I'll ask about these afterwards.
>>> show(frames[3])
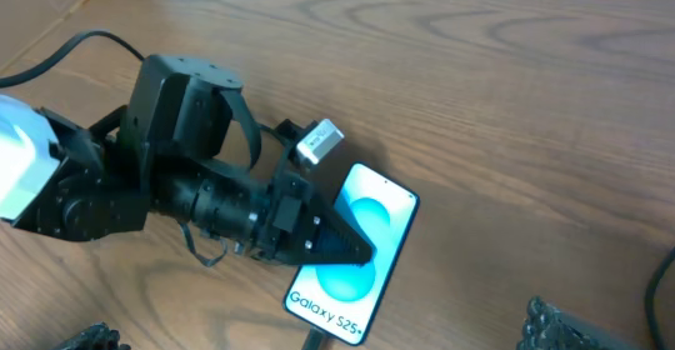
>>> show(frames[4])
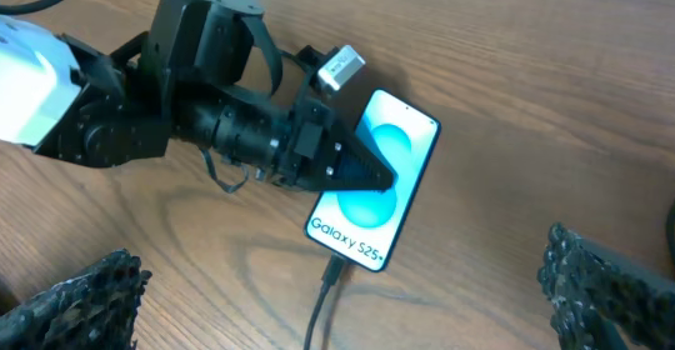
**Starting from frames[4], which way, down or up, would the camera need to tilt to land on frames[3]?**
up

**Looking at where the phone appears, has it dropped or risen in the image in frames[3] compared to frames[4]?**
dropped

